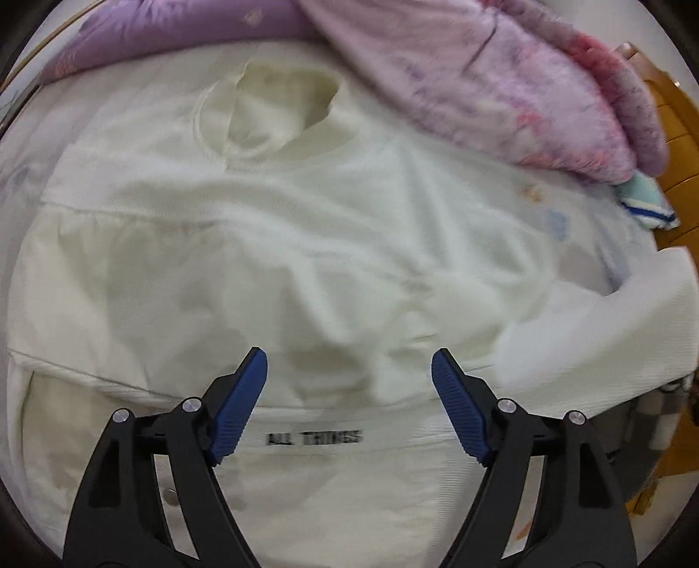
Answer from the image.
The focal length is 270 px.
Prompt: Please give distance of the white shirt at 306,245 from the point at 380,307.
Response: 7.4 centimeters

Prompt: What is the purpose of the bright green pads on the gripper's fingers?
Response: The pads on the gripper's fingers are blue rather than bright green, and their purpose is not stated in the photograph.

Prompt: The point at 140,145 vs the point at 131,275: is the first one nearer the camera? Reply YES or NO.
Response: NO

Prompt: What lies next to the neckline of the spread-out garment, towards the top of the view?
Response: A bunched pink and purple patterned fabric lies next to the neckline.

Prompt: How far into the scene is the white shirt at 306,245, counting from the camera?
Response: 20.3 centimeters

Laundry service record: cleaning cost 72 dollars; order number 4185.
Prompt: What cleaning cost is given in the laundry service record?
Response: The cleaning cost given in the record is 72 dollars.

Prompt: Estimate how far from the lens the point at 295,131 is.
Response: 23.3 centimeters

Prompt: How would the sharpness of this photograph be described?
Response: The photograph is somewhat soft, with fine details appearing slightly blurred.

